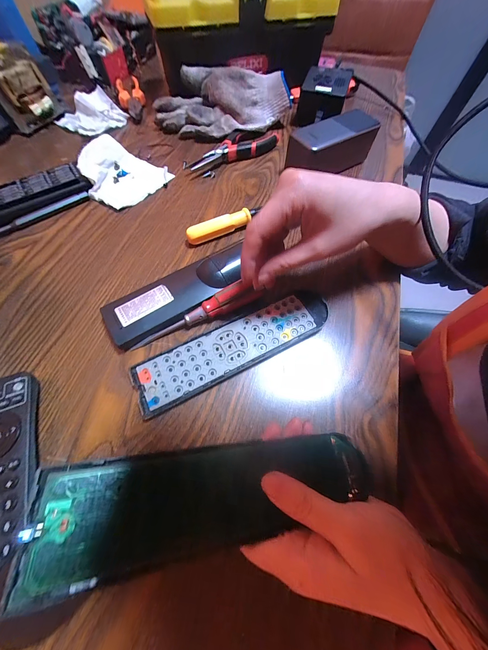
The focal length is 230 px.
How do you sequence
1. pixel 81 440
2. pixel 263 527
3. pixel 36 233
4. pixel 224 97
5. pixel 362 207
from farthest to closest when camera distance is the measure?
pixel 224 97 > pixel 36 233 > pixel 81 440 > pixel 362 207 > pixel 263 527

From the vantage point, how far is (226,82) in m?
0.361

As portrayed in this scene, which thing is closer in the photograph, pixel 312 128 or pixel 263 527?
pixel 263 527

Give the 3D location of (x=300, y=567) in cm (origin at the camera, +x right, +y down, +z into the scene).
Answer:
(2.9, 12.4, 11.8)

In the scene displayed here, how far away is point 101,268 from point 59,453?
188 mm

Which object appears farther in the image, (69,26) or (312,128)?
(69,26)

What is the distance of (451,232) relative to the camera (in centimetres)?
22.8

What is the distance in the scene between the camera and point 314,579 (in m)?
0.115

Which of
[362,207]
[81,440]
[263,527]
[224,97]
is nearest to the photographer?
[263,527]

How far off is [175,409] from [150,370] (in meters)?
0.041

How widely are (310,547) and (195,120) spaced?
527 millimetres

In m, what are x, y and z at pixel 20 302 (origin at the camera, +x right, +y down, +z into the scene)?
(-0.233, -0.023, 0.241)

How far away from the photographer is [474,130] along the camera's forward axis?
16.36 inches

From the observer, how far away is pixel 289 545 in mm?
124

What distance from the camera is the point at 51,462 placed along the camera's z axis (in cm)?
17.7

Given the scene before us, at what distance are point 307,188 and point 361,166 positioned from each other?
307mm

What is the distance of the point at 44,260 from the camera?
0.269 meters

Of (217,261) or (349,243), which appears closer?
(349,243)

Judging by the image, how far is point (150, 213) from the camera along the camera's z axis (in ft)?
1.016

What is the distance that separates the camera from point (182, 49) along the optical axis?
1.123 ft

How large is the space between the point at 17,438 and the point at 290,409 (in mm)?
209

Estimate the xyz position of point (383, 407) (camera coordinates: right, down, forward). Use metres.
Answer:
(0.123, 0.073, 0.204)

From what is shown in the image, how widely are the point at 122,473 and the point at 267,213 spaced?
17.7 centimetres
